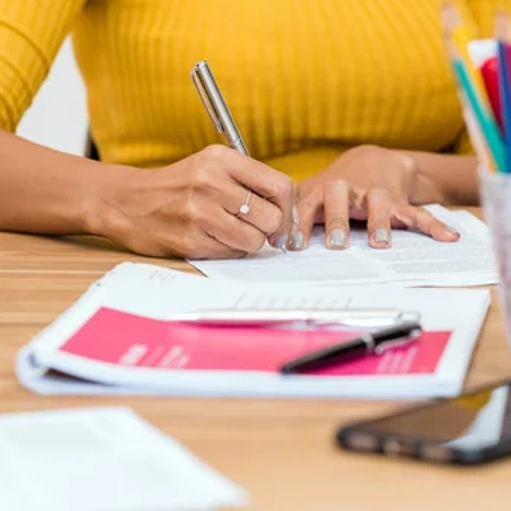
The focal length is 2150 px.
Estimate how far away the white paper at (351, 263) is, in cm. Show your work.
Endpoints: (191, 263), (496, 263)
True span ~ 20.7 cm
Span in pixels = 496 - 191 = 305 px
Depth = focal length * true span / span in pixels = 2150 * 20.7 / 305 = 145.9 cm
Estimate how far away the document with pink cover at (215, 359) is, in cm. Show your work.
Endpoints: (33, 338), (474, 350)
True span ~ 24.6 cm
Span in pixels = sqrt((474 - 33)**2 + (350 - 338)**2) = 441 px
Depth = focal length * true span / span in pixels = 2150 * 24.6 / 441 = 119.9 cm
